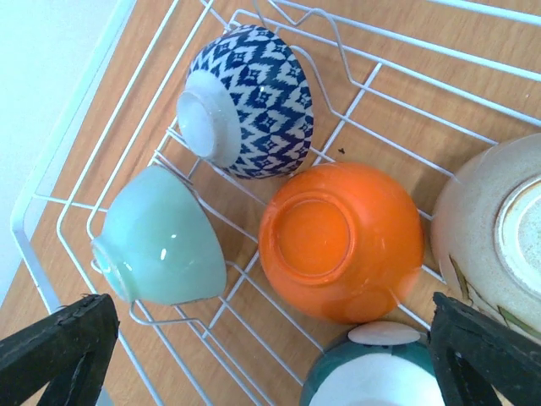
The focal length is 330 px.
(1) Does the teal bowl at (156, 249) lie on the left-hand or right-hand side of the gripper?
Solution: Left
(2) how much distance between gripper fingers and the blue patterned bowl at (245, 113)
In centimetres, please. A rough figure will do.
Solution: 14 centimetres
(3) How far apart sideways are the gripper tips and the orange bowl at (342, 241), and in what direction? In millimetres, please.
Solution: Right 41 millimetres
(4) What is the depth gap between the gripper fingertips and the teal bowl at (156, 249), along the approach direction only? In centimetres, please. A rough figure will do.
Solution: 11 centimetres
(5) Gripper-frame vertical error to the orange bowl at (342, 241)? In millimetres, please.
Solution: Down 31 millimetres
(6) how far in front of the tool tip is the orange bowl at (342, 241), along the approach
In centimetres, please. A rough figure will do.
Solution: 9 centimetres
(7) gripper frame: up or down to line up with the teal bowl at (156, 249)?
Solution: Down
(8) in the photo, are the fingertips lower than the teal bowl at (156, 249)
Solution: Yes
